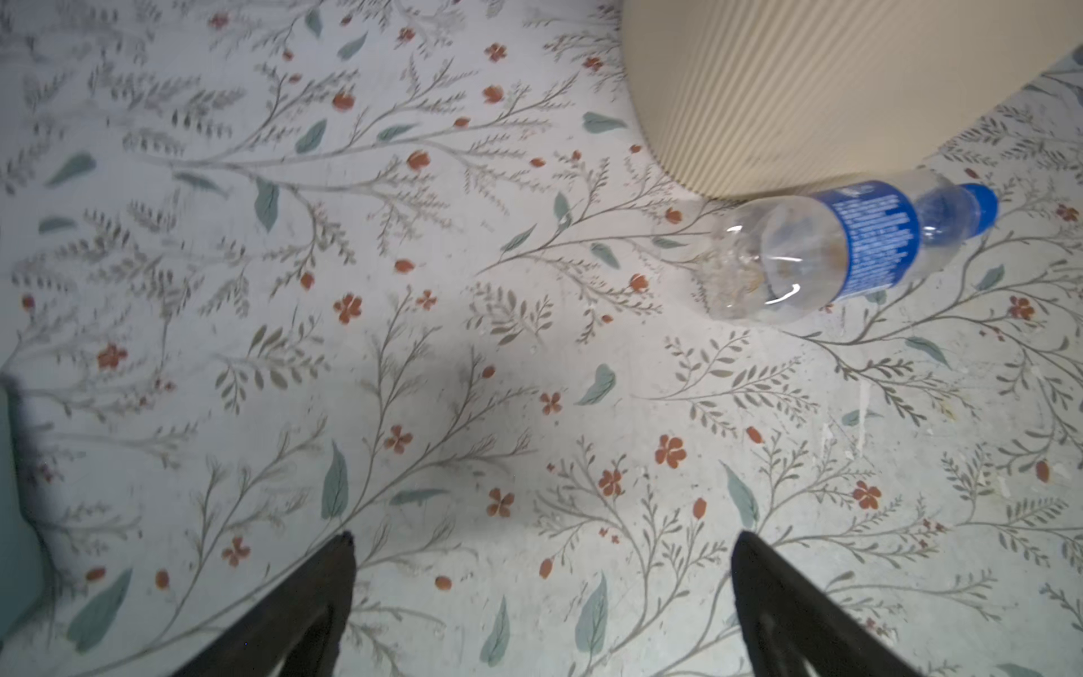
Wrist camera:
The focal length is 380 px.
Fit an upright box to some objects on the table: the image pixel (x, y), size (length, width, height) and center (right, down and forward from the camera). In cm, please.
- clear plastic water bottle: [783, 259]; [15.3, 5.4, 6.0]; [17.0, -4.4, 20.9] cm

